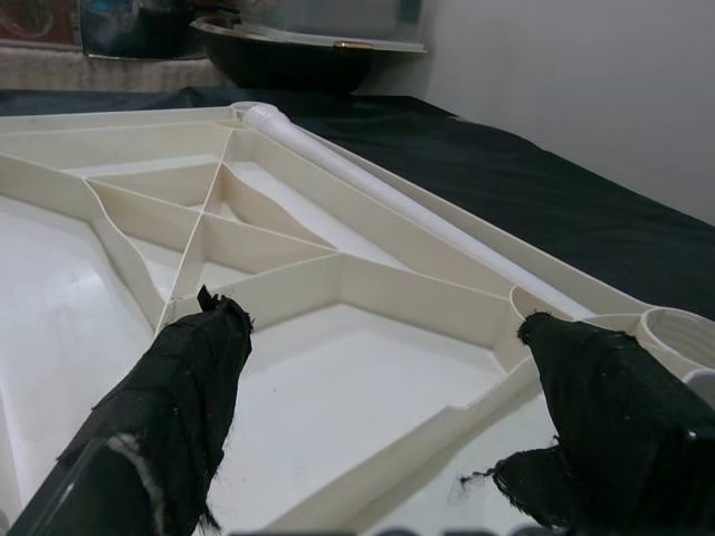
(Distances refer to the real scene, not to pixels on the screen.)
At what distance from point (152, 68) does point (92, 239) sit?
782 millimetres

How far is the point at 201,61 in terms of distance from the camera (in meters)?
0.941

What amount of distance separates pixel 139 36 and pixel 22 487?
982mm

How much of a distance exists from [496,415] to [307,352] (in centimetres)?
9.3

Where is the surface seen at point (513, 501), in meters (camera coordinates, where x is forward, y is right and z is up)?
(0.102, 0.034, -0.052)

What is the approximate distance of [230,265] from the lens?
0.955 feet

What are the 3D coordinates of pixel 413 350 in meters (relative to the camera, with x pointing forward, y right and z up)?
(0.235, 0.026, -0.041)

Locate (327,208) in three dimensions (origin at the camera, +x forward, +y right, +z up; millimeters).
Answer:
(366, -28, 49)

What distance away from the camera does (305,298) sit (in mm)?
250

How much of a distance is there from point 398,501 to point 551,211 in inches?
15.38

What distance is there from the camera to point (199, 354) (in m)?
0.076

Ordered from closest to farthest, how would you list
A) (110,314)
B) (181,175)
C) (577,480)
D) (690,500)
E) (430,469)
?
(690,500) < (577,480) < (430,469) < (110,314) < (181,175)

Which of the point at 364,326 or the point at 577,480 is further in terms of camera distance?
the point at 364,326

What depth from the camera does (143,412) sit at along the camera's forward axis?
0.061m

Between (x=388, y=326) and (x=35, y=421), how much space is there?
0.522ft

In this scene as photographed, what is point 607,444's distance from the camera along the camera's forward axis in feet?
0.242

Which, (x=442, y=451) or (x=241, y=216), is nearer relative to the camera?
(x=442, y=451)

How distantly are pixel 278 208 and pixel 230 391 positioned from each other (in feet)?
0.861

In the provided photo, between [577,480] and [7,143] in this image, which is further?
[7,143]

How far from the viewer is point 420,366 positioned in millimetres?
225

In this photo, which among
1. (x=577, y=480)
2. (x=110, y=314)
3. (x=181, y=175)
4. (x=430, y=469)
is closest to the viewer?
(x=577, y=480)

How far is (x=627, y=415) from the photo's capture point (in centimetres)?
7.0

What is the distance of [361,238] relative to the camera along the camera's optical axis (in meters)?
0.330
